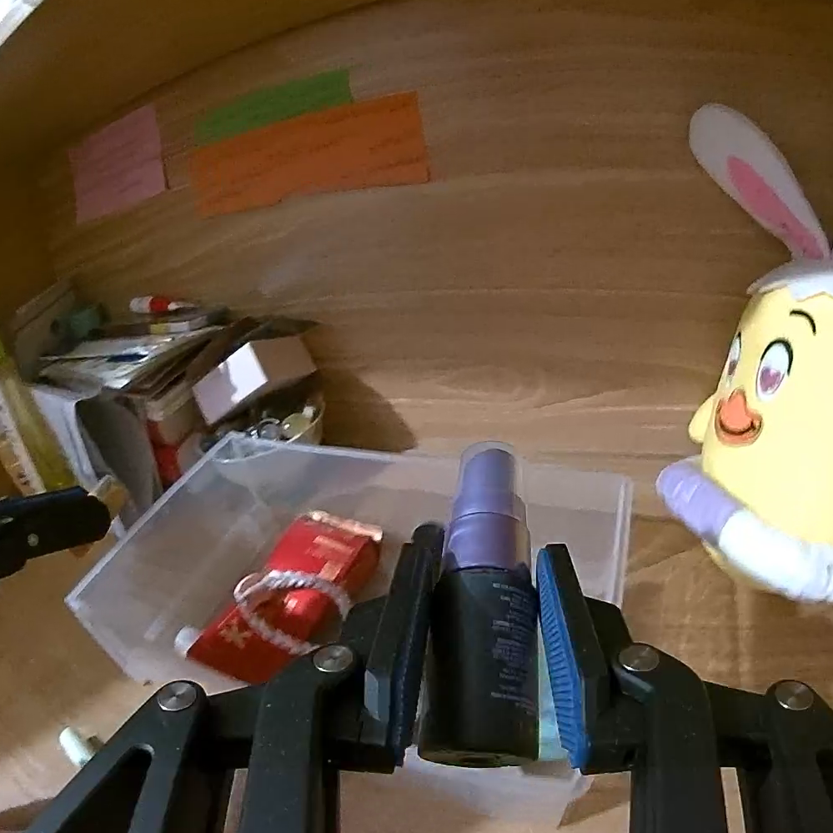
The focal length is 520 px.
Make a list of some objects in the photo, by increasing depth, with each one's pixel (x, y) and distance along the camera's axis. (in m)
1. clear plastic box: [183, 560]; 0.276 m
2. green sticky note: [261, 107]; 0.302 m
3. orange sticky note: [378, 142]; 0.305 m
4. small white box: [258, 368]; 0.340 m
5. pink sticky note: [118, 167]; 0.346 m

